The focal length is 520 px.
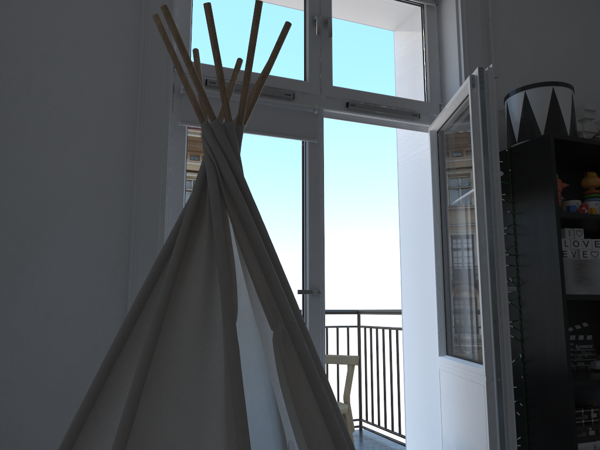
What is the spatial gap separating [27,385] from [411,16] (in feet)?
7.21

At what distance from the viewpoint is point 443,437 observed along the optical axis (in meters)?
2.14

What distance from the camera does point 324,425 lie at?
0.99 meters

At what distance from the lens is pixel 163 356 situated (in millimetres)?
989

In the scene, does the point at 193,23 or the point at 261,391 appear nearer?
the point at 261,391

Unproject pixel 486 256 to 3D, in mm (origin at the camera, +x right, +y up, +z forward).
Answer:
(625, -91, 1744)

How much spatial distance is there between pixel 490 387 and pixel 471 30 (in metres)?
1.58

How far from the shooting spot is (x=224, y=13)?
2117mm

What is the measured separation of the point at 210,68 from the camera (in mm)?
2044

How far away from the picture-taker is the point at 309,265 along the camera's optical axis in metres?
2.08

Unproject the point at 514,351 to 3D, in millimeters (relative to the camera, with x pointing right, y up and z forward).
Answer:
(846, -482, 2054)

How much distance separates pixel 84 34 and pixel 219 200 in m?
1.05

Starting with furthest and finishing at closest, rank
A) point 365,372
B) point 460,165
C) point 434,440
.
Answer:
point 365,372
point 434,440
point 460,165

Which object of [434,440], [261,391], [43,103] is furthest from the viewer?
[434,440]

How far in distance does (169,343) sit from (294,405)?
0.88 feet

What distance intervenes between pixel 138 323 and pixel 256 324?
293 mm

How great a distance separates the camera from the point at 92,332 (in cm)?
164

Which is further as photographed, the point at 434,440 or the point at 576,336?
the point at 434,440

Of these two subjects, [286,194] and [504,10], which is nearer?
[286,194]

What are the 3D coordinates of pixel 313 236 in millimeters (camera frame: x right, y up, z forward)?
(53, -29, 2103)

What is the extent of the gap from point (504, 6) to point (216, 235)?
85.2 inches

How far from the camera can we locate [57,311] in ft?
5.30

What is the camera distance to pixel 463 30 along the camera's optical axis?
7.73 ft
